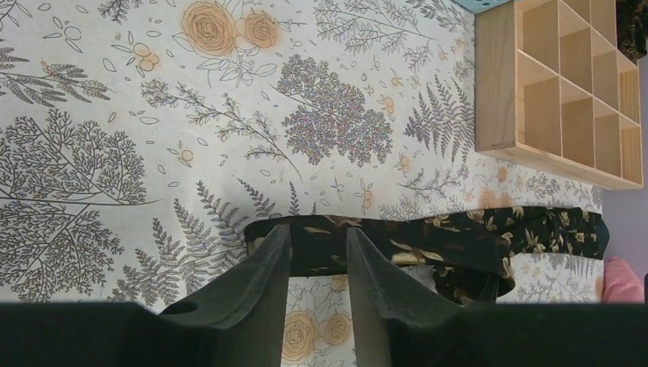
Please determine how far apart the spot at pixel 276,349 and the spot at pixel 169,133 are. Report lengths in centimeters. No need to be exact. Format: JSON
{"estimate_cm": 18}
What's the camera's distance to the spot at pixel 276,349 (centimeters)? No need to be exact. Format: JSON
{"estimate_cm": 10}
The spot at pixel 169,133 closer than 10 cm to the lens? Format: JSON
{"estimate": false}
